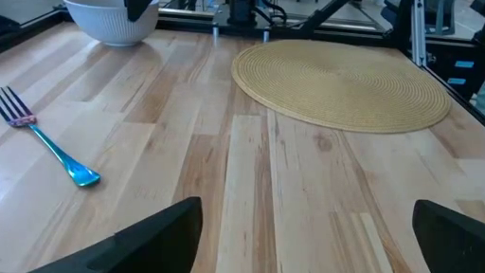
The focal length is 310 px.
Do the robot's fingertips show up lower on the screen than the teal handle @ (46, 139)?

Yes.

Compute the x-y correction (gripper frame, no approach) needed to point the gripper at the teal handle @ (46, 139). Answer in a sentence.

The alignment correction needed for the teal handle @ (46, 139) in the end effector's frame is 26.2 cm to the left and 3.2 cm down.

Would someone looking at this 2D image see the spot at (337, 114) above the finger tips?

Yes.

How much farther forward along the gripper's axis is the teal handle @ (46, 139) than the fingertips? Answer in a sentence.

The axial distance from the jaws to the teal handle @ (46, 139) is 21.0 cm.

